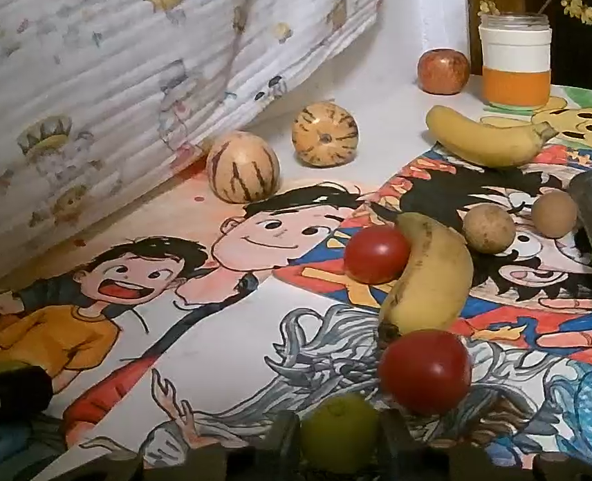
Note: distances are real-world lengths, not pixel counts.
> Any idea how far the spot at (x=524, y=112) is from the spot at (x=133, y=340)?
I get 46.8 cm.
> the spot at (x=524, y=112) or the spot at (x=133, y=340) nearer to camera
The spot at (x=133, y=340) sits closer.
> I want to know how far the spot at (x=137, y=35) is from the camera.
Roughly 29.9 cm from the viewpoint.
